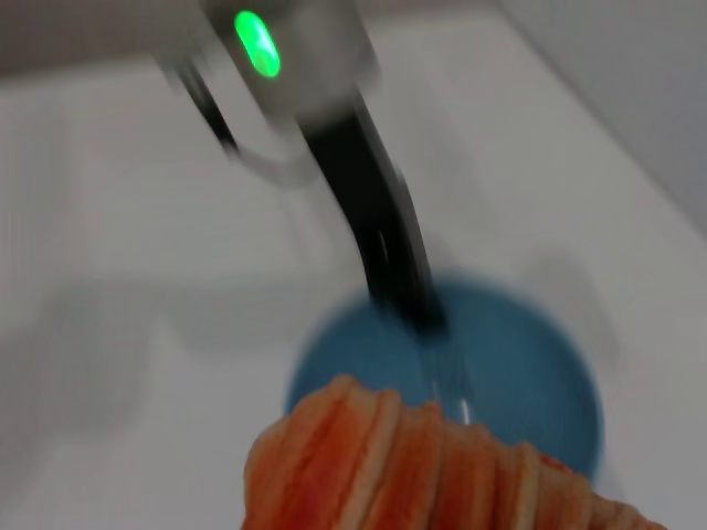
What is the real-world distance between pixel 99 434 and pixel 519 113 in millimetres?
443

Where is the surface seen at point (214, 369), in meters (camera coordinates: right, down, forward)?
(-0.094, 0.066, 0.432)

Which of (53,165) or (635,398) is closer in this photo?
(635,398)

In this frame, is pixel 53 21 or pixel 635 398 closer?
pixel 635 398

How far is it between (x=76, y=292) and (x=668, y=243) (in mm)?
438

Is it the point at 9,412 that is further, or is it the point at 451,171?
the point at 451,171

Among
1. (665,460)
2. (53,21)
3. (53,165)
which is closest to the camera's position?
(665,460)

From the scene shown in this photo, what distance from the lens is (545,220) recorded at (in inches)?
20.79

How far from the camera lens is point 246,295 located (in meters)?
0.474

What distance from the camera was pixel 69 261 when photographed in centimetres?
49.3

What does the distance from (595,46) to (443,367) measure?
334mm

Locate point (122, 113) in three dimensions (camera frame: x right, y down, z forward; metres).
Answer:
(-0.215, -0.139, 0.608)

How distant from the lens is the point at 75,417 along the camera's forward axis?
40.8 centimetres

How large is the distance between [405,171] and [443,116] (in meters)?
0.086

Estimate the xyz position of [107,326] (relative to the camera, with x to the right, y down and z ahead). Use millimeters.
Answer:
(-171, 40, 455)

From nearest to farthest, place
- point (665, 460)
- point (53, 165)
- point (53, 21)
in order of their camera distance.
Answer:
point (665, 460) → point (53, 165) → point (53, 21)

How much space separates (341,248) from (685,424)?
0.837ft

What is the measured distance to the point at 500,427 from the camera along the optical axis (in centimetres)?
39.4

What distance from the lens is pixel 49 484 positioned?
380 mm

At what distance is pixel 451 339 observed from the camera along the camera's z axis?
43.2cm

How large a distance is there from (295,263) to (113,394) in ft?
0.503

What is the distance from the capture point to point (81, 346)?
1.454 feet

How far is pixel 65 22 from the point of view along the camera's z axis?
3.506ft
